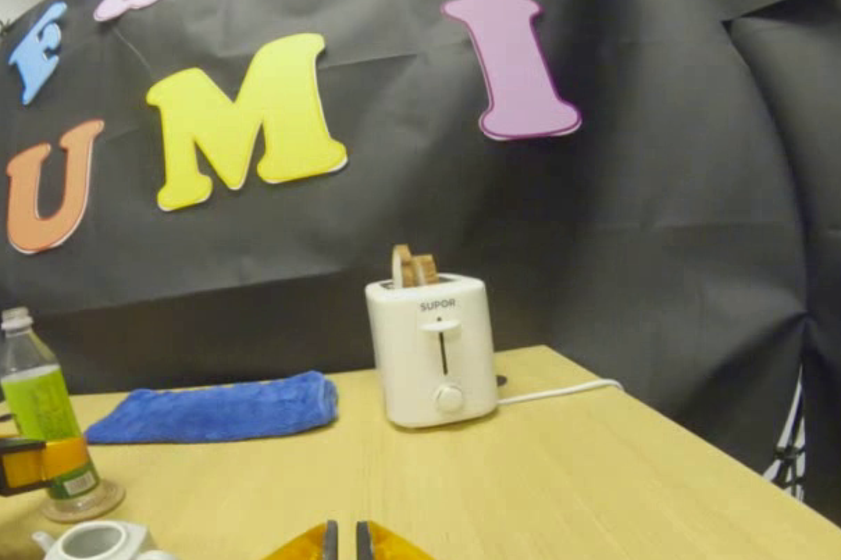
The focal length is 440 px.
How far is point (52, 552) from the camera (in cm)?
17.8
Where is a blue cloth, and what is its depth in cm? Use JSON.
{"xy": [230, 413], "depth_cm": 55.5}
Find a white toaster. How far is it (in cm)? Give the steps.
Location: (427, 318)
Edges: (376, 357), (490, 342)
Span in pixels = √((490 − 376)² + (357 − 342)²) = 115 px
Real span ≈ 12.1 cm
Depth = focal length × real span / span in pixels = 440 × 12.1 / 115 = 46.3 cm
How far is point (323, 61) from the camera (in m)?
0.611
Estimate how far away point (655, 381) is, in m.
0.575
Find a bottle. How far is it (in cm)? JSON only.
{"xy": [81, 496], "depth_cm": 32.4}
